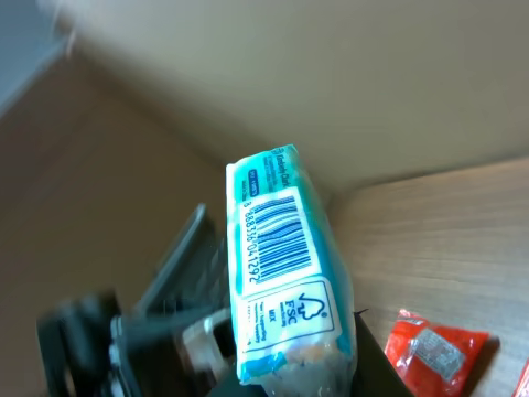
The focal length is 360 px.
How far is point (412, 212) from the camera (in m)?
0.581
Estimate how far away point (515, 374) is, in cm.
30.4
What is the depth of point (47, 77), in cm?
78.1
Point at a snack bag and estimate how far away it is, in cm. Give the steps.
Position in the image: (433, 351)
Opposite edges: (386, 346), (471, 370)
Span in the image = sqrt((471 - 386)**2 + (370 - 346)**2) = 88 px
Actual span ~ 7.9 cm
Distance = focal length * actual span / span in the image = 360 * 7.9 / 88 = 32.3 cm
